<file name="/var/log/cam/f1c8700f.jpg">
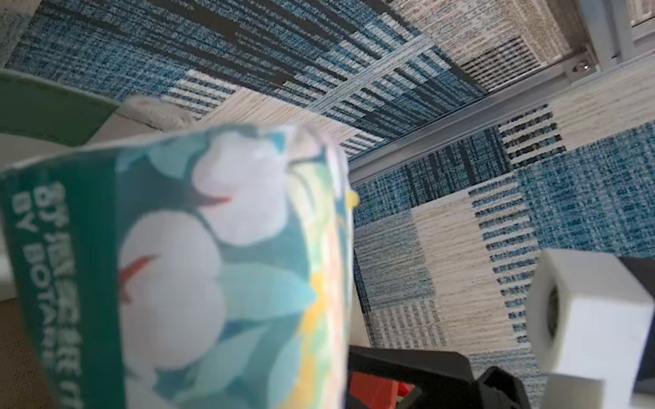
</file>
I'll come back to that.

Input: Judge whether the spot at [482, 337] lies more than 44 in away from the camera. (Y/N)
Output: N
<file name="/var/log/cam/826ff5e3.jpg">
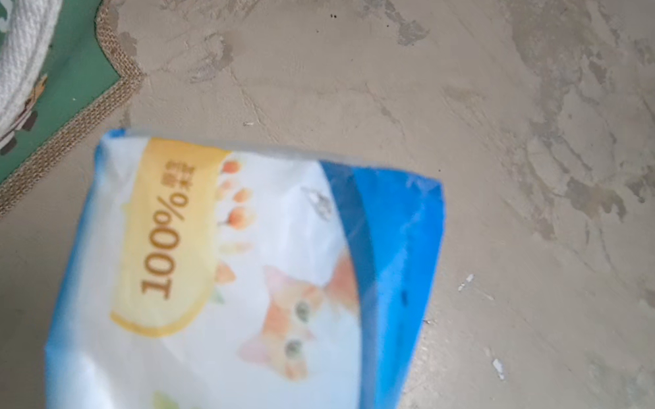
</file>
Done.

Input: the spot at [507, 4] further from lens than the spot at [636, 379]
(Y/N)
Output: Y
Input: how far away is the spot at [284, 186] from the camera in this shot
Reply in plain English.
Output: About 3.2 in.
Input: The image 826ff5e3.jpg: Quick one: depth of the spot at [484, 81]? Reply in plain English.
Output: It's 14.2 in away.
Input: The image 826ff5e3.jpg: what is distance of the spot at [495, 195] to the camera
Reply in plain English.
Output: Approximately 12.9 in.
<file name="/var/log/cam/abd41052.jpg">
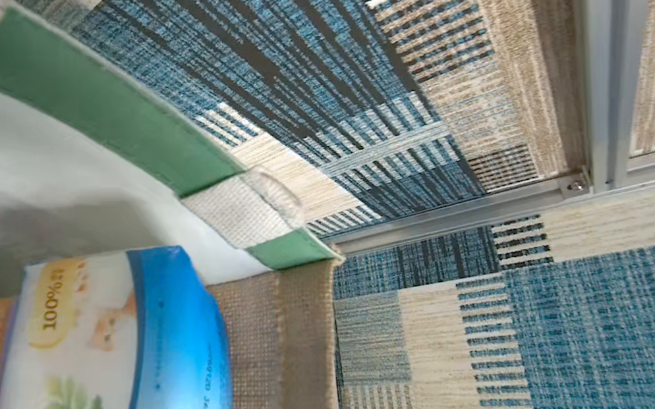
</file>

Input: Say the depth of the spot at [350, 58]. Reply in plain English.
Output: I'd estimate 15.3 in.
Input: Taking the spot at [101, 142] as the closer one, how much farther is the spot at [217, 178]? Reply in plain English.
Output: Around 1.0 in, I think.
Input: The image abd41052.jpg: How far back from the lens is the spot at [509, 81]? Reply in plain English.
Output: The camera is 17.7 in from the spot at [509, 81].
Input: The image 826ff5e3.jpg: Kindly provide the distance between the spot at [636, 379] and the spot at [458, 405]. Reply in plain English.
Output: I'd say 4.8 in.
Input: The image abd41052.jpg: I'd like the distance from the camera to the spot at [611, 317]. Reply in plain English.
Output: Approximately 24.2 in.
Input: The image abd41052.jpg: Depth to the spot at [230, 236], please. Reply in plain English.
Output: Around 7.1 in.
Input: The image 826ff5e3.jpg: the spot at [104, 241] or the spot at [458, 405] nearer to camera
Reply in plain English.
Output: The spot at [104, 241] is nearer the lens.
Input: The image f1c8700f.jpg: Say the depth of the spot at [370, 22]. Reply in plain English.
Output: Around 17.5 in.
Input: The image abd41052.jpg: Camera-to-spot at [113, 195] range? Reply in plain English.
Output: 6.0 in from the camera.
